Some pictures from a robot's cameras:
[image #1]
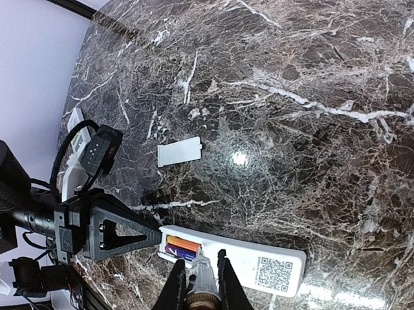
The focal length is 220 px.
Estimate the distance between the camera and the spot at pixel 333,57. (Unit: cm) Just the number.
15.7

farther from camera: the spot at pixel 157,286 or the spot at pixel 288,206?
spot at pixel 157,286

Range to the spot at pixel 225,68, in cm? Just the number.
22.5

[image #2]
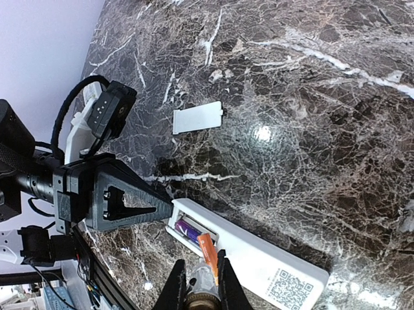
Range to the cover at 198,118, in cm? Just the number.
21.4

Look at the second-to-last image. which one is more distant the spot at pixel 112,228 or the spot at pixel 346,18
spot at pixel 112,228

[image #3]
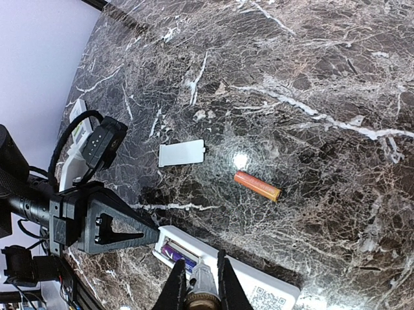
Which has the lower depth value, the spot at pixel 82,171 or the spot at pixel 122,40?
spot at pixel 82,171

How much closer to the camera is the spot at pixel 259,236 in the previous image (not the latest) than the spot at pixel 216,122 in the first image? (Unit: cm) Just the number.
6.0

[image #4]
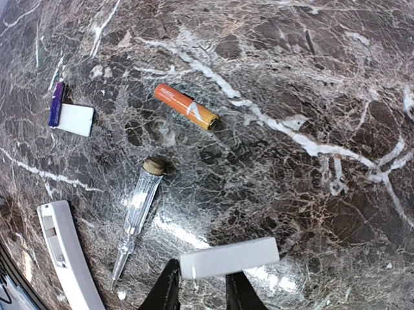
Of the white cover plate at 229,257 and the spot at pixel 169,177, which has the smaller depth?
white cover plate at 229,257

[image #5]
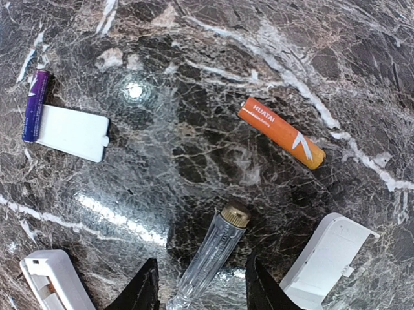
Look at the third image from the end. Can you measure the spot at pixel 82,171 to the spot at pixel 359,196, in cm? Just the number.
25.6

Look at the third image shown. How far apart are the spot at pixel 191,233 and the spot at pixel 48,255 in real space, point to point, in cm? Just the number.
42.5

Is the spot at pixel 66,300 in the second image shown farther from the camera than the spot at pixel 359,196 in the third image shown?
Yes

